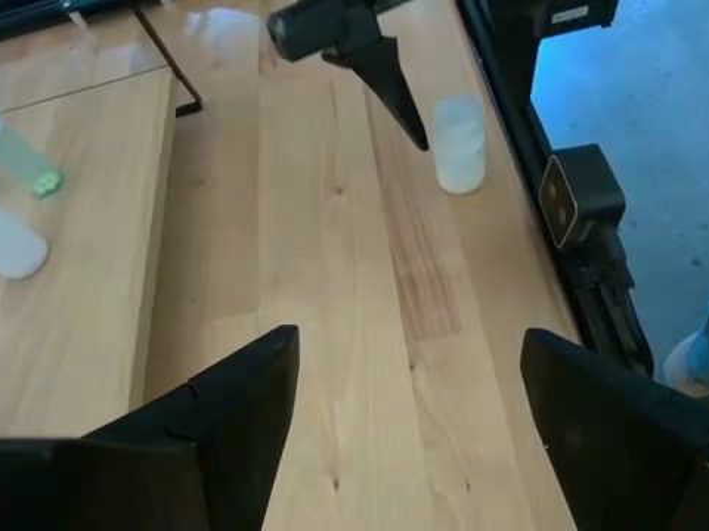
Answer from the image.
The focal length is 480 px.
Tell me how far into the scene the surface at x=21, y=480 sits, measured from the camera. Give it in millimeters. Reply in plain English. The z-distance from the camera to the surface at x=21, y=480 is 36 mm.
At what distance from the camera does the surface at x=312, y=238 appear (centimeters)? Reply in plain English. Relative to the camera, the surface at x=312, y=238 sits at a depth of 34.1 cm.
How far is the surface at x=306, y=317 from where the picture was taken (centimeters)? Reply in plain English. In camera coordinates, the surface at x=306, y=317 has a depth of 31.0 cm.
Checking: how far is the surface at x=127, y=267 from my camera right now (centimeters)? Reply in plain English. The range from the camera to the surface at x=127, y=267 is 30.6 cm.
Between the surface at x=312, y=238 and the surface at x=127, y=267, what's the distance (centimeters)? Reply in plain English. The segment joining the surface at x=312, y=238 and the surface at x=127, y=267 has a length of 12.1 cm.
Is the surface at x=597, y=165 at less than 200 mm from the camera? Nope
